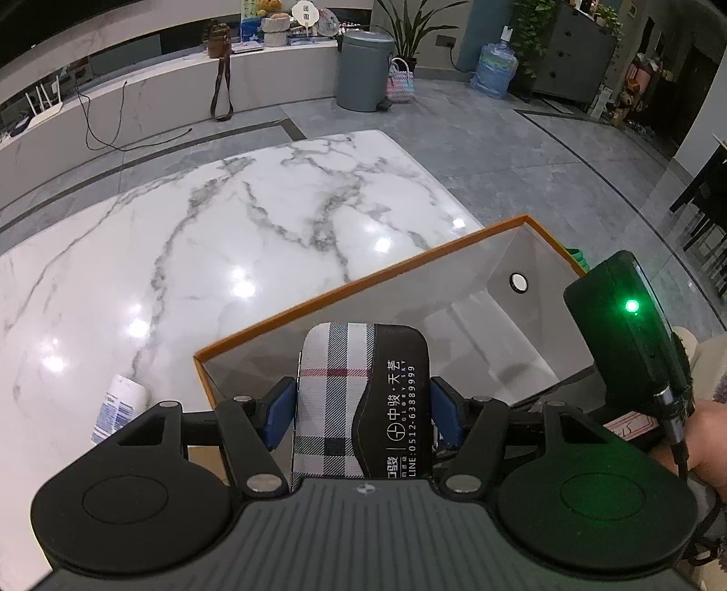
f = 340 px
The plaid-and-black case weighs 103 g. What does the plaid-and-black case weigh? 103 g
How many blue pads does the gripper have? The gripper has two blue pads.
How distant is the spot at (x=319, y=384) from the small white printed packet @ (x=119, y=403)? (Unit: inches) 8.4 in
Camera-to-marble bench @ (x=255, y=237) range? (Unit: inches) 15.0 in
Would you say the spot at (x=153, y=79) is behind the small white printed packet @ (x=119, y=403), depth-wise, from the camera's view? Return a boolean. true
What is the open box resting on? the marble-patterned table
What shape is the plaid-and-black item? rectangular with rounded corners
